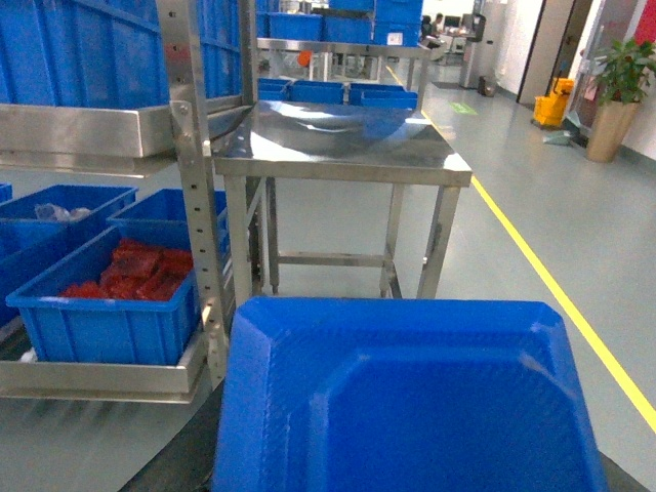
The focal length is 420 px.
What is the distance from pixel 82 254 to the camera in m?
1.093

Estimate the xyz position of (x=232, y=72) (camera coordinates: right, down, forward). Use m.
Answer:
(-0.340, -0.595, 1.330)

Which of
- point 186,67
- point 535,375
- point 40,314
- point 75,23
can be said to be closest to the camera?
point 535,375

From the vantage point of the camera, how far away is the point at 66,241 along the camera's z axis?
4.116 ft

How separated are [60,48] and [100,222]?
964mm

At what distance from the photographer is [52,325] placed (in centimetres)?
88.5

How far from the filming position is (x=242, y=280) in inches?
40.21

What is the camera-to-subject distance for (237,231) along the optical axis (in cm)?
95.1

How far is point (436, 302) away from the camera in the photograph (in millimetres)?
80

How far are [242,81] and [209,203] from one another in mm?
643

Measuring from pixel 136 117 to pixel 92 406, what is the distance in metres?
1.016

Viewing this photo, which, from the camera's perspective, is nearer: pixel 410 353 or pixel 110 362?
pixel 410 353

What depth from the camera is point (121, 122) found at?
0.619m

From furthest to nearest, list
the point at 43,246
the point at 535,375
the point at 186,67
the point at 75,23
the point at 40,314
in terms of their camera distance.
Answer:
the point at 43,246
the point at 40,314
the point at 186,67
the point at 75,23
the point at 535,375

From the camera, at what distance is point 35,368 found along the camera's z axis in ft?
2.959

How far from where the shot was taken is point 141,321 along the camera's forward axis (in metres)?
0.884

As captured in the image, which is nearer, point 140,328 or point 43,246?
point 140,328

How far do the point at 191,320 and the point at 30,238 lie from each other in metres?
0.653

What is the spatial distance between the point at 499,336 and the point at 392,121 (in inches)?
49.02

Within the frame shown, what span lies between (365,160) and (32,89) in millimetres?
590

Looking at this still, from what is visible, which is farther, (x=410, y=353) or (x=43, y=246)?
(x=43, y=246)

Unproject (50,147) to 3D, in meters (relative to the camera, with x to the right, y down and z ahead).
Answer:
(-0.437, -0.167, 0.629)

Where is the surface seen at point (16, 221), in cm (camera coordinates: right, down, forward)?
(-96.0, -10.4, 123.5)
